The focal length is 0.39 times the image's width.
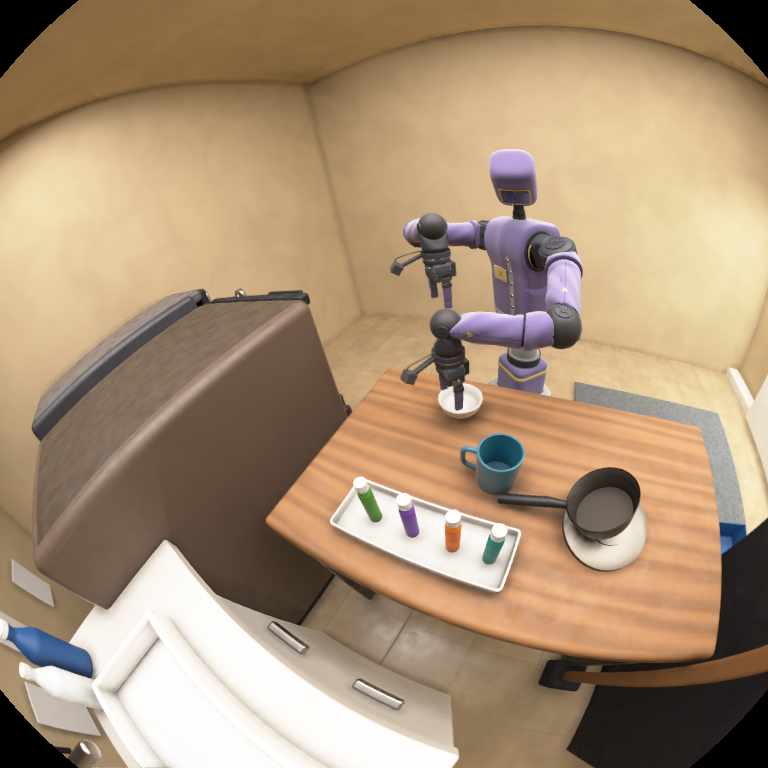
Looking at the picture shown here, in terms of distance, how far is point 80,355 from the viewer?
3.405ft

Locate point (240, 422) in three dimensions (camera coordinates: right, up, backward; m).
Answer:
(-0.353, -0.095, -0.666)

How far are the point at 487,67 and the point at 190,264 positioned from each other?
2.574 meters

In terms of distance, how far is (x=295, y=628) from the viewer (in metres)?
0.719

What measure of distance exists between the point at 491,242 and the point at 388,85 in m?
2.238

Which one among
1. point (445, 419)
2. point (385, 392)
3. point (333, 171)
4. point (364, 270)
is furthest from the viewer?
point (364, 270)

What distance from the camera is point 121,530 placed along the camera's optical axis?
1.284ft

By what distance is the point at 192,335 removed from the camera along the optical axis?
0.824m

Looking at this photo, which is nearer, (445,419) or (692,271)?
(445,419)

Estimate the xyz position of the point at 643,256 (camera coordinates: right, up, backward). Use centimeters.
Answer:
(198.8, 97.7, -149.4)

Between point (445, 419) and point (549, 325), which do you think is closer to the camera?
point (549, 325)

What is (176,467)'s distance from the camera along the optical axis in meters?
0.519

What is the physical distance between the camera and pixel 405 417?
74.9 cm

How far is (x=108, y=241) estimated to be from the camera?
40.58 inches

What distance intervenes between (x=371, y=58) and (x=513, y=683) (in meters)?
4.022

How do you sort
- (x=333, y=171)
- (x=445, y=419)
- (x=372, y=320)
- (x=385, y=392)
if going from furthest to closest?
(x=372, y=320)
(x=333, y=171)
(x=385, y=392)
(x=445, y=419)

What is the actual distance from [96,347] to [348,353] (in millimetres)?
2087

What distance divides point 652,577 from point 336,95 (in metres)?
3.436

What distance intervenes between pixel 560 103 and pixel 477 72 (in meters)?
0.646

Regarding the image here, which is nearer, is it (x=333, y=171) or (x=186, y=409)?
(x=186, y=409)

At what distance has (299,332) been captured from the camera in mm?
789

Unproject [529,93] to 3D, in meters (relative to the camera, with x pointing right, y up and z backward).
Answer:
(1.032, 2.061, -1.177)

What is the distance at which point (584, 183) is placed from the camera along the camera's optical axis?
1.443 metres
